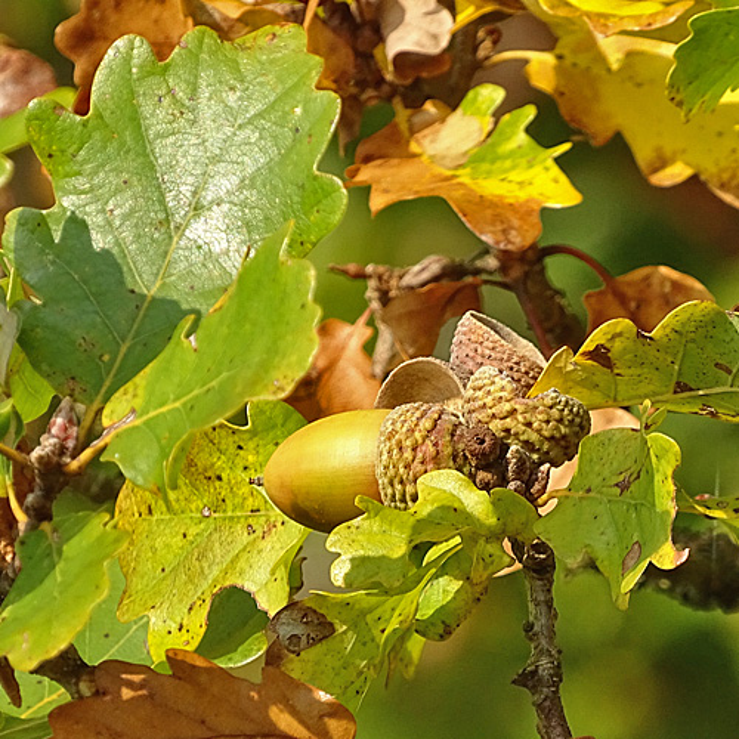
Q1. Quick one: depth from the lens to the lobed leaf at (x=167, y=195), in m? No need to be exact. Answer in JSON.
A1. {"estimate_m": 0.25}

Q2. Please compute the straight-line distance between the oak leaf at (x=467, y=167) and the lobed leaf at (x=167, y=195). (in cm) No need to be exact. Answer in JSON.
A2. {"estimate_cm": 7}

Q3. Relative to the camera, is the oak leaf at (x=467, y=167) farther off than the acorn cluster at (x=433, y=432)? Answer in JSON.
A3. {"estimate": true}

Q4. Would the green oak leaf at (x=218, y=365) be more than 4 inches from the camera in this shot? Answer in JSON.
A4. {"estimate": true}

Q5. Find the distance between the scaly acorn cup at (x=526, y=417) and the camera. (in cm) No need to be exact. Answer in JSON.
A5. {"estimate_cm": 24}

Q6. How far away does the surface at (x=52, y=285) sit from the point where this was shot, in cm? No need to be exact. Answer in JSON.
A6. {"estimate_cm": 24}

